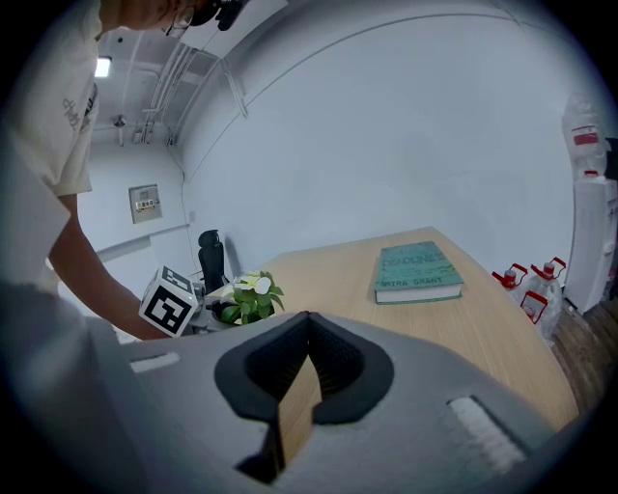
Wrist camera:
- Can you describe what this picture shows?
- A fisheye view over a gripper shows a light wooden table with a green book and a white-flowered plant on it, a person leaning in at the left, and large clear bottles with red handles at the right.
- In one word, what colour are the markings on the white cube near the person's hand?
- Black
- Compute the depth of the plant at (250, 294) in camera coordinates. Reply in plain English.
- 8 inches or so.
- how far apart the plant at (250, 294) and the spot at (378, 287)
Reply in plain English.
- Around 9 inches, point to point.
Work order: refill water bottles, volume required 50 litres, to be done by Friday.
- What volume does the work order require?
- 50 litres
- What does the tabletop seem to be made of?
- It seems to be made of light-coloured wood or a wood-like laminate.
